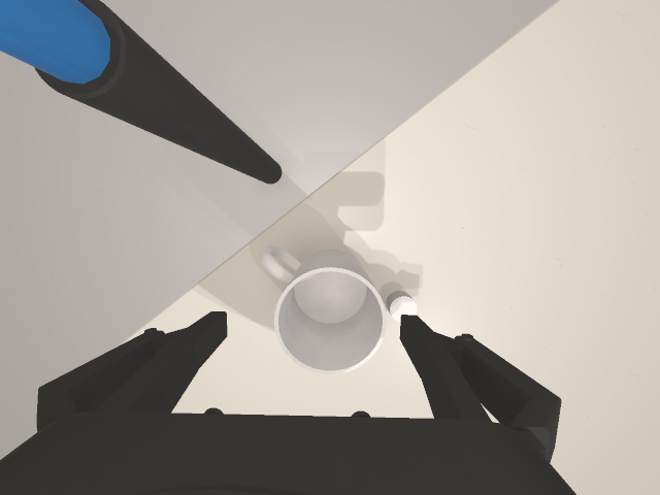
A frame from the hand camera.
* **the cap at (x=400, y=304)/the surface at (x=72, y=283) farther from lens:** surface at (x=72, y=283)
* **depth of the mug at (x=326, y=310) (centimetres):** 28.6
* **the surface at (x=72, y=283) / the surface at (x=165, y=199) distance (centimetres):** 52.5
